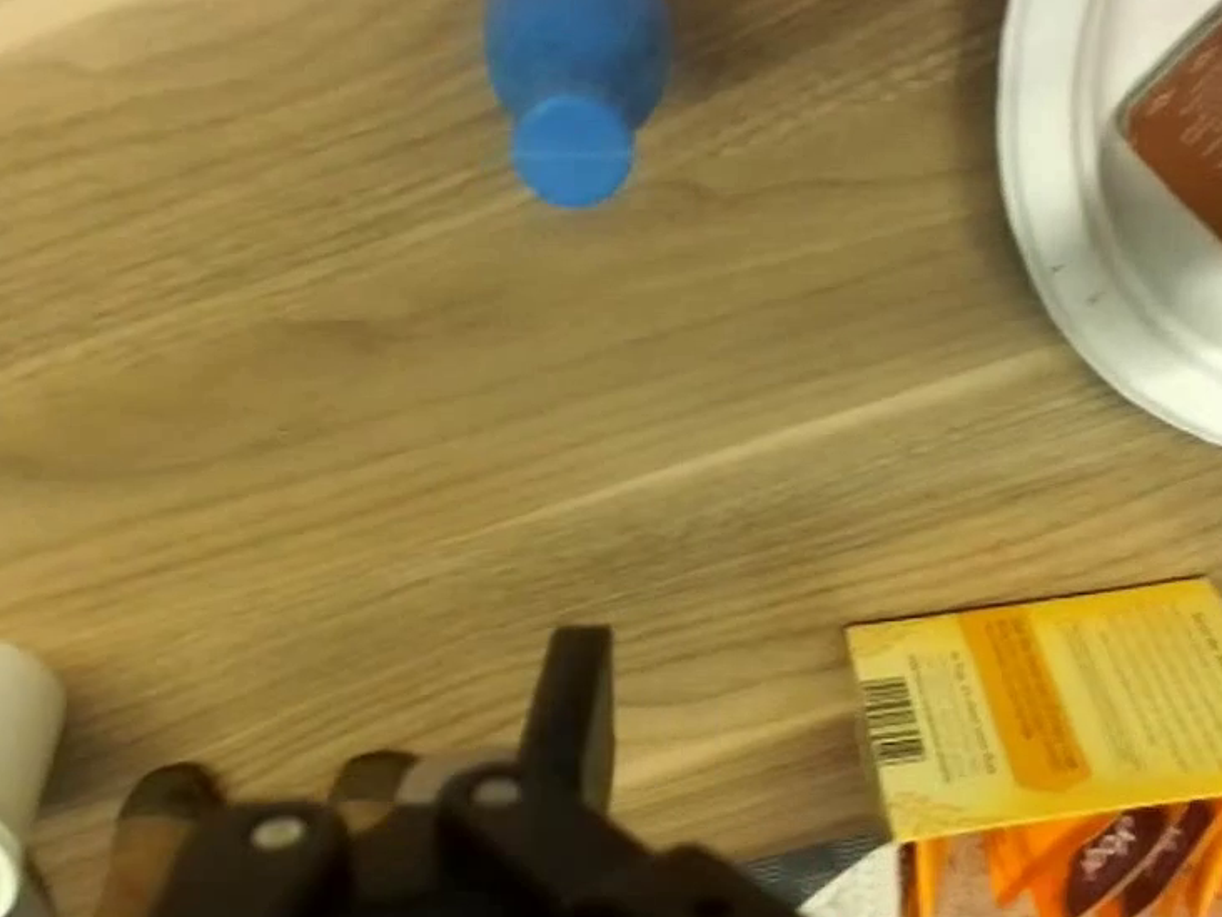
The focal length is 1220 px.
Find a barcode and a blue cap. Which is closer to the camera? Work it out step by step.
Barcode: at (888, 705), depth ≈ 34.3 cm
Blue cap: at (570, 129), depth ≈ 16.9 cm
Compare the depths: 16.9 < 34.3
Answer: blue cap
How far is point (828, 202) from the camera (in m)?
0.29
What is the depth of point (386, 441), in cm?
32.5
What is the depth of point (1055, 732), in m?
0.33
